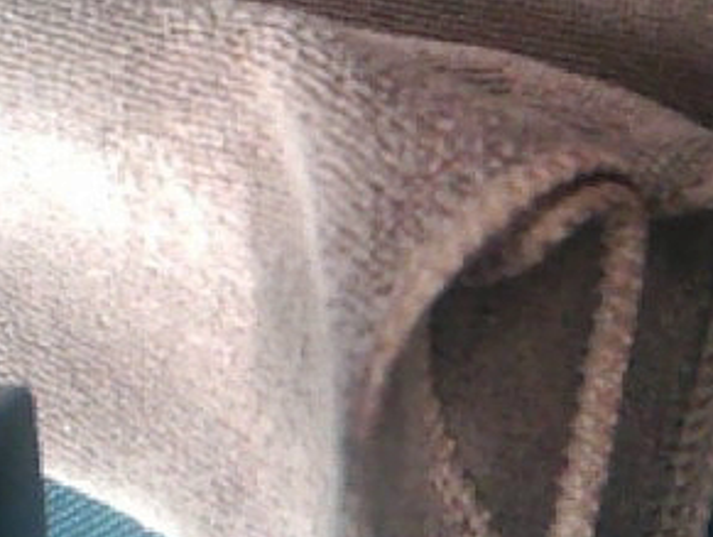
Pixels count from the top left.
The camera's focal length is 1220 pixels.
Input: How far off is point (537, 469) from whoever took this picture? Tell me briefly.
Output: Looks like 128 millimetres.
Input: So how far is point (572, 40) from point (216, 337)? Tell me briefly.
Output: Close to 56 millimetres.
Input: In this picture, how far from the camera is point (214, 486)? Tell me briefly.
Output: 143 millimetres, roughly.
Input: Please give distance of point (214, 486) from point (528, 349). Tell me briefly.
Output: Somewhere around 41 millimetres.
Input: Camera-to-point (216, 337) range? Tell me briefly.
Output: Close to 139 millimetres.
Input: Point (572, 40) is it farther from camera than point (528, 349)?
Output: yes
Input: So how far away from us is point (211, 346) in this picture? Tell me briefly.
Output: Roughly 140 millimetres.
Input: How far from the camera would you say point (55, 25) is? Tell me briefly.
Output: About 150 millimetres from the camera.
